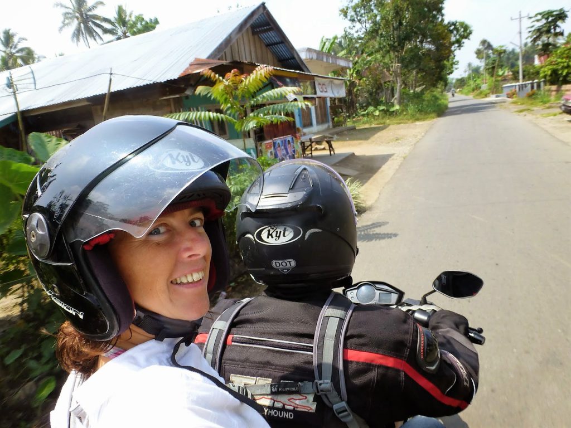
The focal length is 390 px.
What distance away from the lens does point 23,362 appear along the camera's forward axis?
2.61 metres

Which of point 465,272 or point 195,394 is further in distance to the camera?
point 465,272

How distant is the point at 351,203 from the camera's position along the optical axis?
178 centimetres

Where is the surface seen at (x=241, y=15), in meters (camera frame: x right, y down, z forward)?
(-1.11, -5.05, 9.87)

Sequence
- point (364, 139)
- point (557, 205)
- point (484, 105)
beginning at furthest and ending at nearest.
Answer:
point (484, 105), point (364, 139), point (557, 205)

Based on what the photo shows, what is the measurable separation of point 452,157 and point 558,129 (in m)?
5.94

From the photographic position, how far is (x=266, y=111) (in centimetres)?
570

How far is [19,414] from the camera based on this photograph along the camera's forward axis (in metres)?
2.44

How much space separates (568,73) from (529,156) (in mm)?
19203

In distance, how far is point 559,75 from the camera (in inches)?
952

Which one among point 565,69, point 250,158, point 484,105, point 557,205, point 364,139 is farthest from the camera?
point 484,105

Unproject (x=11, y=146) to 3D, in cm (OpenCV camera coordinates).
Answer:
(-641, -159, 908)

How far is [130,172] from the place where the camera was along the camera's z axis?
1.03 m

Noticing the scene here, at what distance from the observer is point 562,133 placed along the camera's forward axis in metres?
12.8

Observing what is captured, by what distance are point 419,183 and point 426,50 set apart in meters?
23.0

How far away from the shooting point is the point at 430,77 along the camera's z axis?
104ft

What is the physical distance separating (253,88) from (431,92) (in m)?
39.0

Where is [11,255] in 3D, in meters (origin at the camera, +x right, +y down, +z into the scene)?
(-1.93, 0.29, 2.73)

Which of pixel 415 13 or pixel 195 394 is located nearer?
pixel 195 394

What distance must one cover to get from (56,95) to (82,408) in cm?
937

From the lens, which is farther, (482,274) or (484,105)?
(484,105)

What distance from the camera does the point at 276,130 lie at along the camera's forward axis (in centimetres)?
1241

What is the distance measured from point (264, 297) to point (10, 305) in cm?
272
